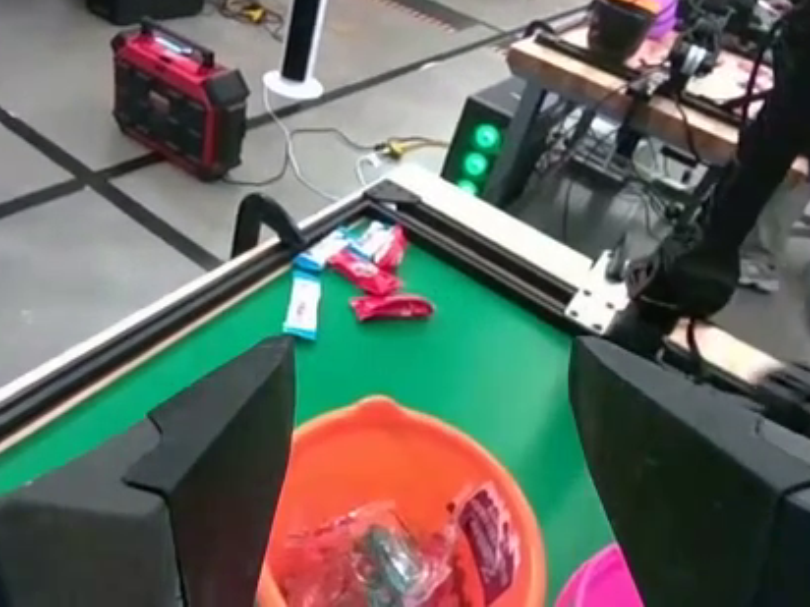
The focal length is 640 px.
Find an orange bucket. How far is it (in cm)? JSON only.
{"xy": [376, 452], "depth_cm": 41.6}
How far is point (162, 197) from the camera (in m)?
2.25
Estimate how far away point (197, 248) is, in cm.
207.3
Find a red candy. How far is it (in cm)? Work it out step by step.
Location: (404, 305)
Edge pixels: (355, 309), (431, 305)
Apparent size = √((431 − 355)² + (309 − 305)²) = 76 px
Physical size ≈ 8.6 cm
Depth = focal length × physical size ÷ apparent size = 640 × 8.6 ÷ 76 = 72.4 cm
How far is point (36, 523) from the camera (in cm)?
3.9
